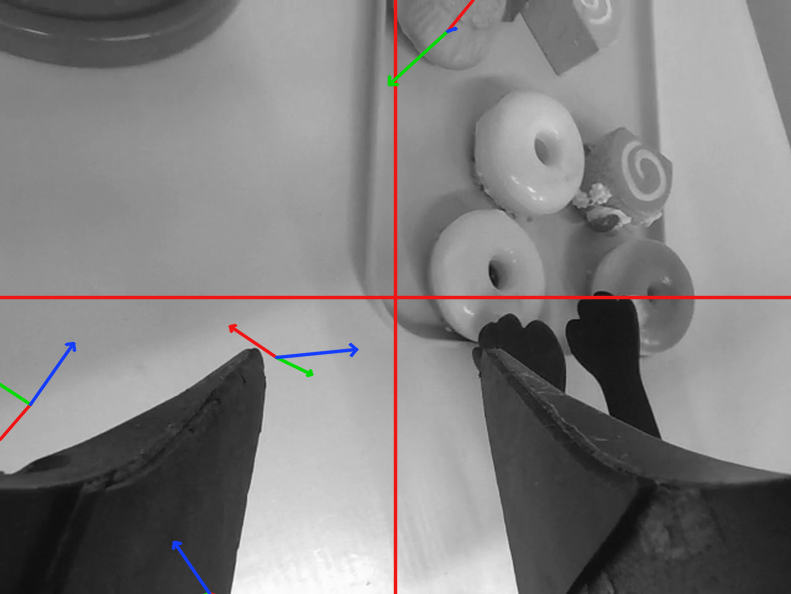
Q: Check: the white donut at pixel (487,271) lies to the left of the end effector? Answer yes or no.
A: No
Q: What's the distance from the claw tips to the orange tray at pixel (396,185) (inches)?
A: 5.9
